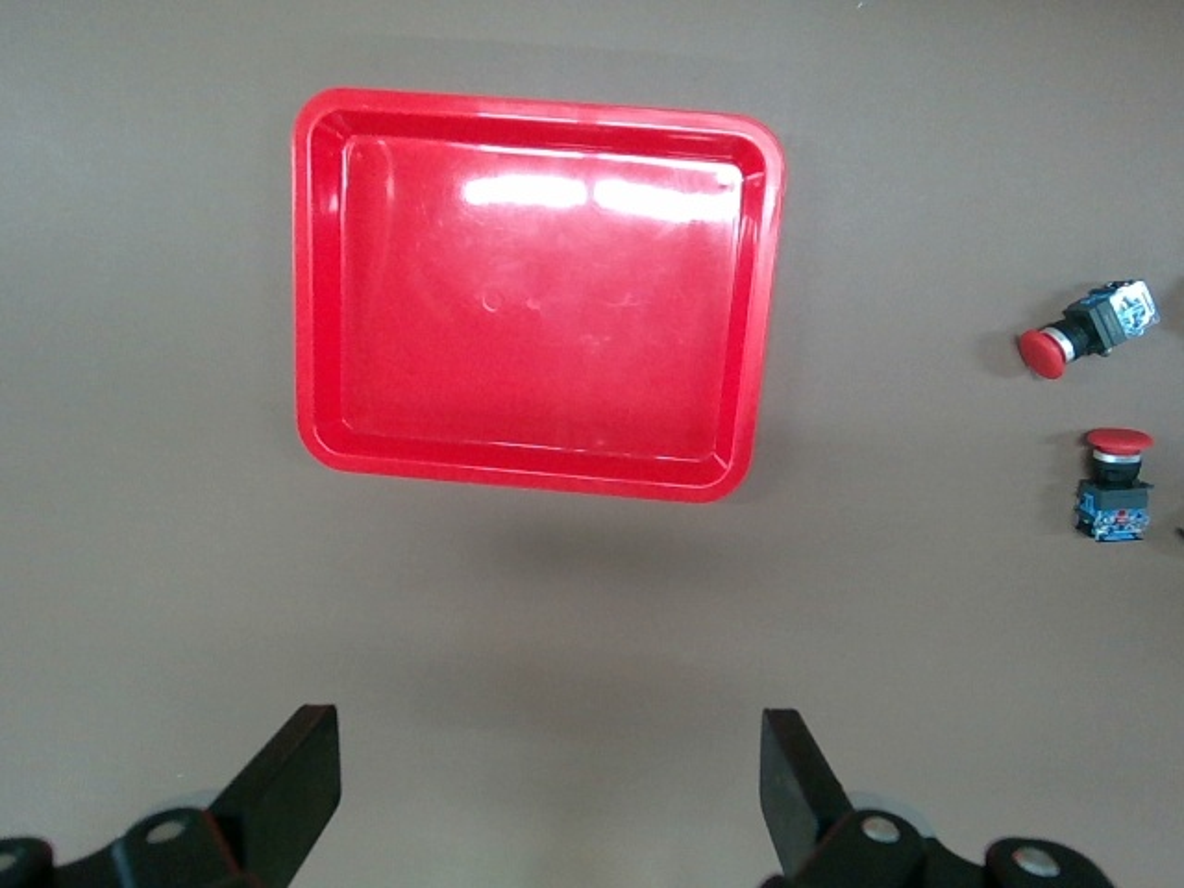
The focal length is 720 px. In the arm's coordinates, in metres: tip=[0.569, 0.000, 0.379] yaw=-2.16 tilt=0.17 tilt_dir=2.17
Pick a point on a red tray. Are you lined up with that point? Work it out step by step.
Red tray: pixel (537, 278)
Spot straight below the gripper: (617, 408)
Offset right in the image ~ -0.056 m
Offset up in the image ~ 0.095 m
Image right, in the arm's axes = (cos(yaw), sin(yaw)) = (cos(-2.16), sin(-2.16)) = (-0.556, -0.831)
Image up, in the arm's axes = (-sin(yaw), cos(yaw)) = (0.831, -0.556)
Move = offset right * image right + offset up * image up = -0.056 * (-0.556, -0.831) + 0.095 * (0.831, -0.556) = (0.110, -0.006) m
New position = tip + move = (0.569, 0.000) + (0.110, -0.006) = (0.679, -0.006) m
Length of the move = sqrt(0.110**2 + (-0.006)**2) = 0.110 m
Lined up (within 0.02 m)? 0.110 >= 0.02, so no
